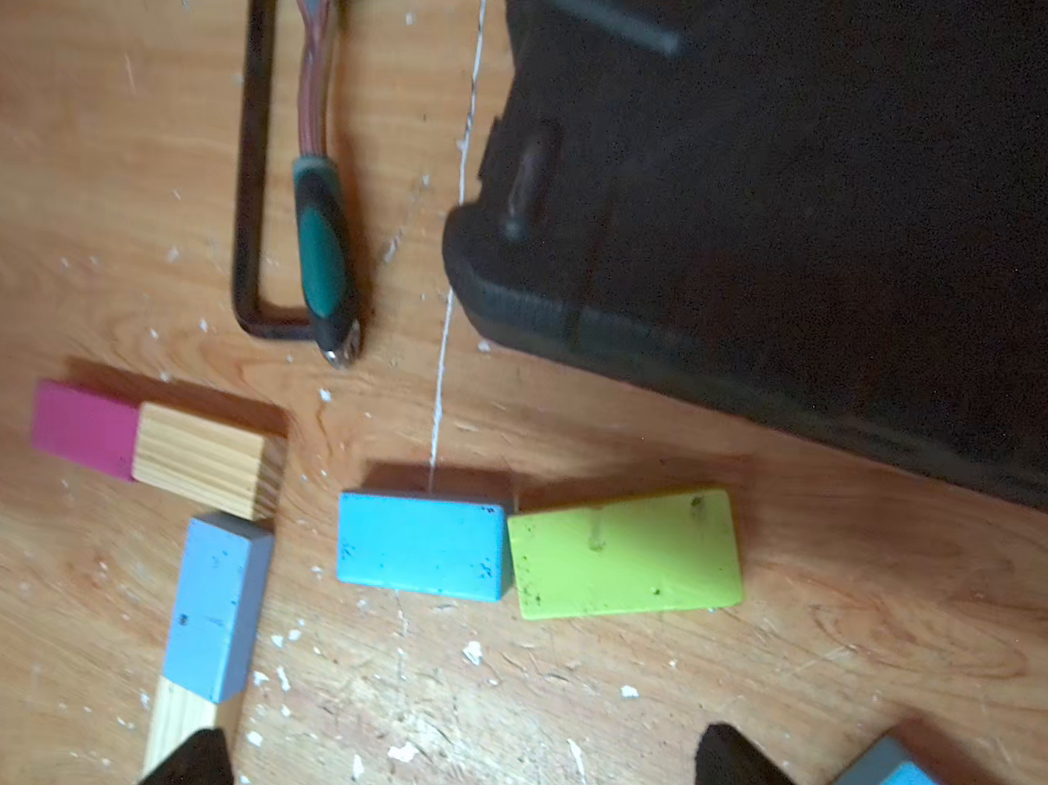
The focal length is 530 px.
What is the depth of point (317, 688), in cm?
20.0
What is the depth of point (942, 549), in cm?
13.6
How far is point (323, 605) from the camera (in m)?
0.200
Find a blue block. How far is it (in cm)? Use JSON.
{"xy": [420, 544], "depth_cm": 17.0}
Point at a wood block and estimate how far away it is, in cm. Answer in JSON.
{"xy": [217, 463], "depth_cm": 19.7}
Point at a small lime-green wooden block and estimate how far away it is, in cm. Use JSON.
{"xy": [645, 554], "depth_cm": 14.7}
